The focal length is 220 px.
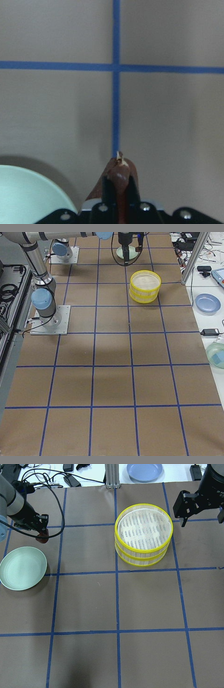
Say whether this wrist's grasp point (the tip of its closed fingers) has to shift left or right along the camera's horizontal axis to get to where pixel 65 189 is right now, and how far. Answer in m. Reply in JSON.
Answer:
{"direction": "left", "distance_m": 0.063}

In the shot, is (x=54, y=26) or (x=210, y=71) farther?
(x=210, y=71)

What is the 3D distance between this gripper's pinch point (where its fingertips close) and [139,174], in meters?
0.135

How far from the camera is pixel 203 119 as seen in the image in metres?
0.309

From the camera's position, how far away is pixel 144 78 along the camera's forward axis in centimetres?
29.3

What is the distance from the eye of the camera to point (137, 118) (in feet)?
0.953

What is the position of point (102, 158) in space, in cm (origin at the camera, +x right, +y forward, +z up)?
(-1.2, 28.0, -6.0)

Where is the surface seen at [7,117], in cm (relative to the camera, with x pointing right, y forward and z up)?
(-12.9, 25.9, -0.7)

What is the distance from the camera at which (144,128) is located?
292 millimetres

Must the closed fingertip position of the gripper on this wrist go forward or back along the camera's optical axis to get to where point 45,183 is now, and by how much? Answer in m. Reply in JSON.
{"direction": "forward", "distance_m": 0.085}

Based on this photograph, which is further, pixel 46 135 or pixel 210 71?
pixel 210 71

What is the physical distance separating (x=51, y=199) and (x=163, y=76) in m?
0.216

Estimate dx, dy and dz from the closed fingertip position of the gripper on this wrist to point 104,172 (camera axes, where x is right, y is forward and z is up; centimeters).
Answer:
(-0.9, 0.1, 1.3)

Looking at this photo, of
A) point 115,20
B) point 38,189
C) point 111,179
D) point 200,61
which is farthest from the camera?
point 200,61

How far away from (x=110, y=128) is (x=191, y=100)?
0.393 feet

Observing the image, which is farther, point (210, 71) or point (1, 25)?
point (210, 71)

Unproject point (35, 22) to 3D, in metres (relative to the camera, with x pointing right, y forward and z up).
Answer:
(-0.096, 0.266, 0.112)

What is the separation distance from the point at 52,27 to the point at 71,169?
18.2 centimetres

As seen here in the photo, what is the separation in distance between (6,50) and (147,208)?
243 millimetres

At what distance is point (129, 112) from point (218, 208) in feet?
0.617

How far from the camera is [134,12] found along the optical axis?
0.952 feet

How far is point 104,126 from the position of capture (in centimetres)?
28.2

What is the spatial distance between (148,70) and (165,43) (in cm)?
4.5

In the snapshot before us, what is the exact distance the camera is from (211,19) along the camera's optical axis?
0.311 m

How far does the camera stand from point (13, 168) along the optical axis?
0.237 m

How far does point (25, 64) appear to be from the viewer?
0.264 m

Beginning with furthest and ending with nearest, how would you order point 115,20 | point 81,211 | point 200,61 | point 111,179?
point 200,61, point 115,20, point 111,179, point 81,211
